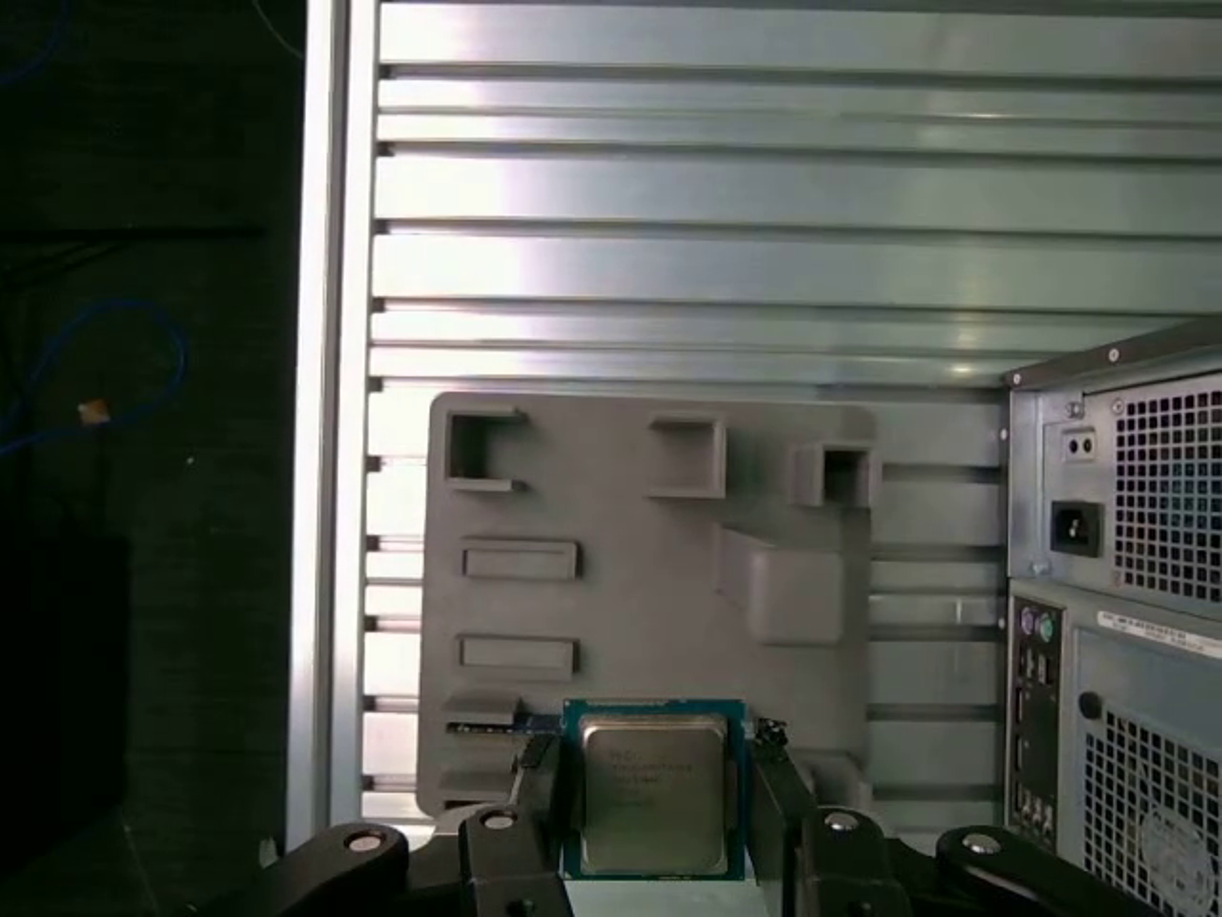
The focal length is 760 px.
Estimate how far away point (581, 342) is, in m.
0.38
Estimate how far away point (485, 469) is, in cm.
37.3
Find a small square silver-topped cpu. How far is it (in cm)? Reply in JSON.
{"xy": [655, 768], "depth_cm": 15.2}
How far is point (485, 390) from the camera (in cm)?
38.3
